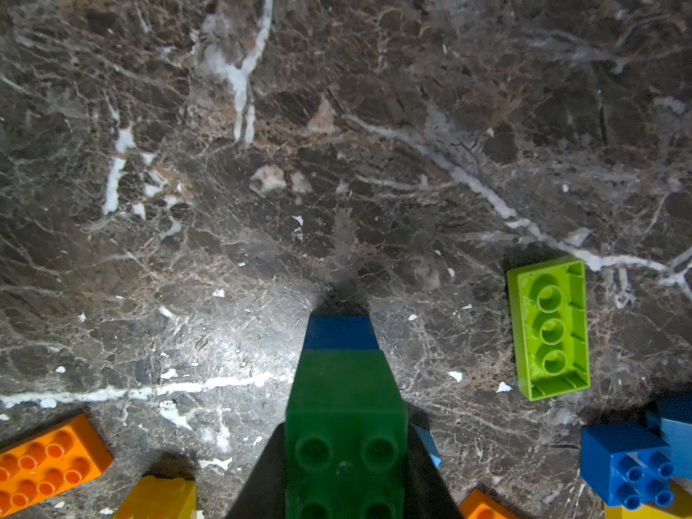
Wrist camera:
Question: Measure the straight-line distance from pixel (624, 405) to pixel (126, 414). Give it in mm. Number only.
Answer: 283

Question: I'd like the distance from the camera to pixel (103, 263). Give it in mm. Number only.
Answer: 143

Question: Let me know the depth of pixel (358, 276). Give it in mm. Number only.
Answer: 149

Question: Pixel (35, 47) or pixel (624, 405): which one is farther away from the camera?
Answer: pixel (624, 405)

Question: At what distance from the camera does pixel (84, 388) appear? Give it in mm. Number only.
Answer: 153

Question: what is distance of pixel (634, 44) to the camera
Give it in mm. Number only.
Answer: 137

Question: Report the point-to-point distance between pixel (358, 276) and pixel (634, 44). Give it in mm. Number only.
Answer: 160

